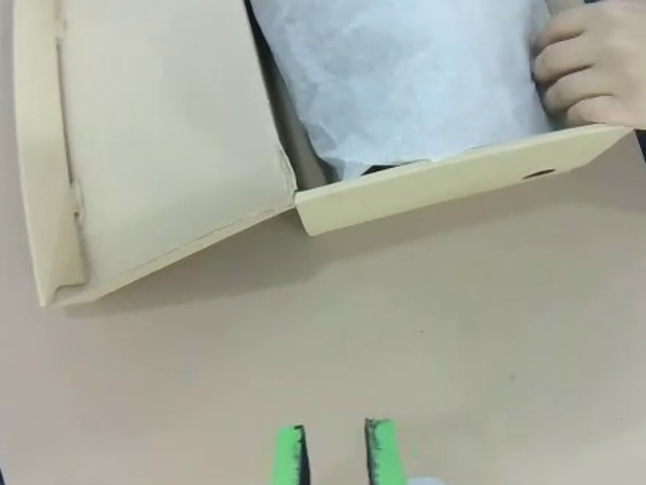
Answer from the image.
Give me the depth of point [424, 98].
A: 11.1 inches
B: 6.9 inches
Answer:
A
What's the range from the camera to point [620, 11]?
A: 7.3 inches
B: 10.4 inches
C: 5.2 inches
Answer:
B
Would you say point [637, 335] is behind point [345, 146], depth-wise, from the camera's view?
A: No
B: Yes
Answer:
B
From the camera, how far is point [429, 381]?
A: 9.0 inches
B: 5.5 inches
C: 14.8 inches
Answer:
C
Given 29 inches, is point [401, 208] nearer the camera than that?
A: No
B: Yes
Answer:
B
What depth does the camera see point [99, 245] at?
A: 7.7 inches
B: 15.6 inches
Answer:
B
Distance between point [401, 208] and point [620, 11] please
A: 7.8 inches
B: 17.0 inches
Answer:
A
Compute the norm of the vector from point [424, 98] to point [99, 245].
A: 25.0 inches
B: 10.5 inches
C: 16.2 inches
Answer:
B
